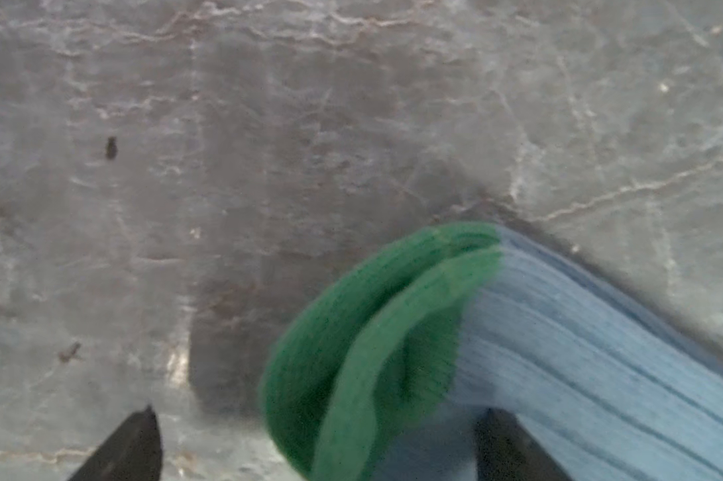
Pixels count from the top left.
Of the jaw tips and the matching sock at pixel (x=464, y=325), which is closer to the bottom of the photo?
the jaw tips
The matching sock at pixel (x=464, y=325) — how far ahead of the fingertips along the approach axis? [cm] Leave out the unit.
1.8
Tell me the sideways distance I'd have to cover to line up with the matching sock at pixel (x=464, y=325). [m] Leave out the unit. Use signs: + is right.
0.036
